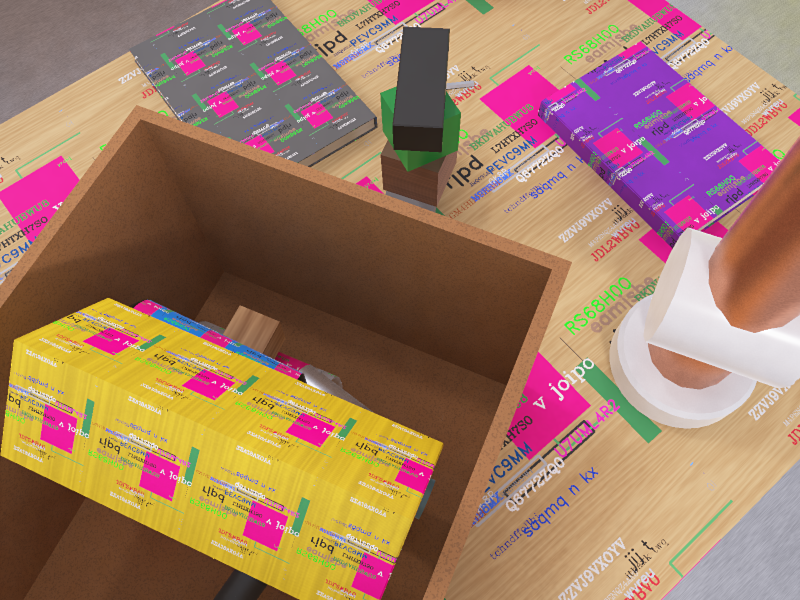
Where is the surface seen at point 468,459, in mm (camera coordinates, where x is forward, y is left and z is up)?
(571, -56, -131)

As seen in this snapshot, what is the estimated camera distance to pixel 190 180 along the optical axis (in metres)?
0.504

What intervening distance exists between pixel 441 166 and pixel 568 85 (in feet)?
0.670

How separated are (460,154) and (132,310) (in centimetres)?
40.3

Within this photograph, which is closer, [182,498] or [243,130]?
[182,498]

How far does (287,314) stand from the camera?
63.0 cm

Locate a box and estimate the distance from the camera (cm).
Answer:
(217, 451), 32.9 cm

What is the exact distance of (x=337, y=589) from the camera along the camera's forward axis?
1.098 ft

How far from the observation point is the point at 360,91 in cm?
74.3

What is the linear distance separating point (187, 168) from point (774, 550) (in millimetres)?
1135

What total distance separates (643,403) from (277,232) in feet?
1.068

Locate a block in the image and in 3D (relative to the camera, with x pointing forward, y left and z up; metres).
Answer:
[421,89], at (0.535, -0.017, 0.162)

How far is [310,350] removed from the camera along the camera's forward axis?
615mm

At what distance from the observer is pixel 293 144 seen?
693mm

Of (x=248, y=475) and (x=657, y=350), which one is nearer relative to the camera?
(x=248, y=475)

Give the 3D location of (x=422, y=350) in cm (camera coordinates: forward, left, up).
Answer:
(61.0, -2.0, -4.4)

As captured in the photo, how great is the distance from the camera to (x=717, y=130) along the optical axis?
68.4cm

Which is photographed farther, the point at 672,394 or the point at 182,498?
the point at 672,394

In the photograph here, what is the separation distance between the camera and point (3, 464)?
0.452 meters
